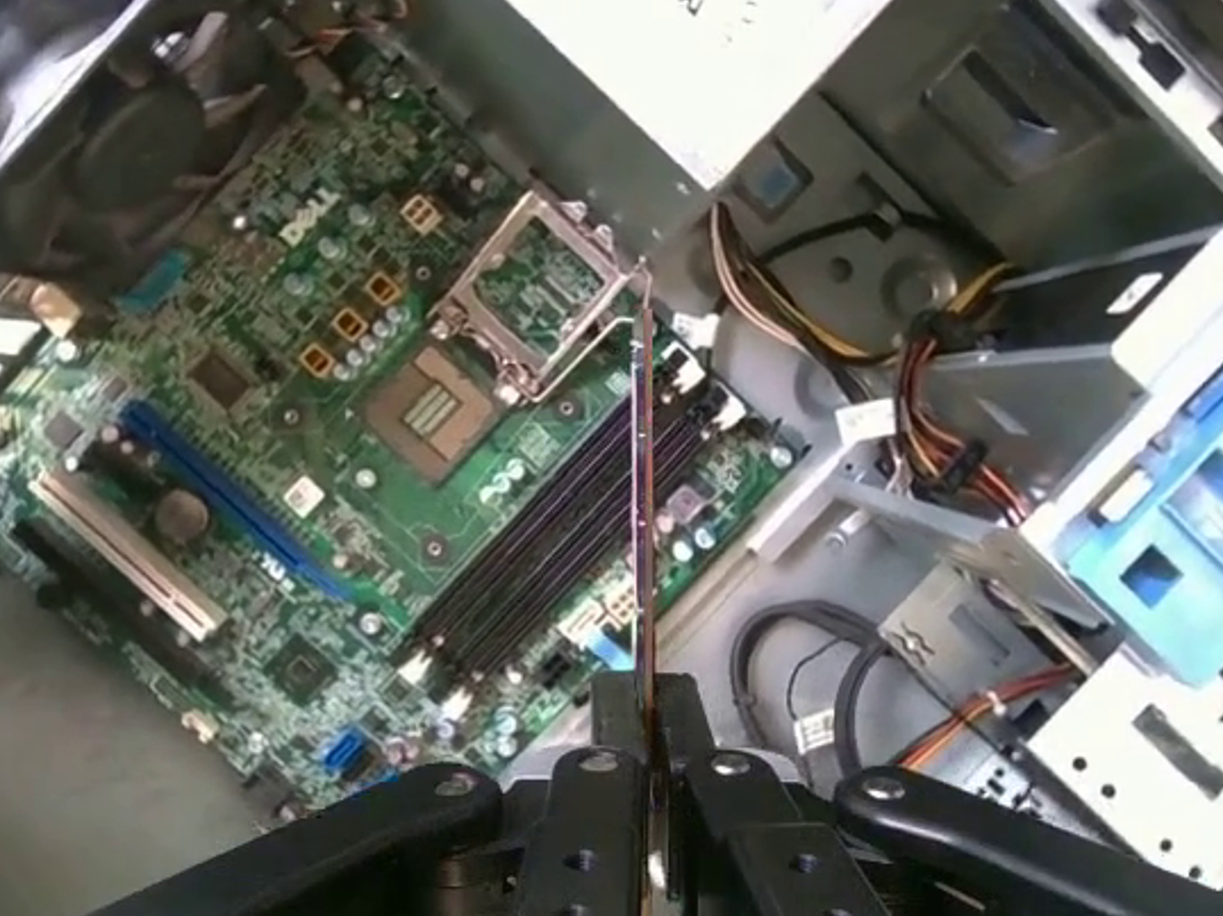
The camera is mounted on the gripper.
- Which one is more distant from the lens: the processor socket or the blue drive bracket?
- The processor socket.
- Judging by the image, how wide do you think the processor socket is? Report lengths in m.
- 0.040 m, roughly.
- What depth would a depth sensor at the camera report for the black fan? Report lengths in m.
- Estimated at 0.198 m.
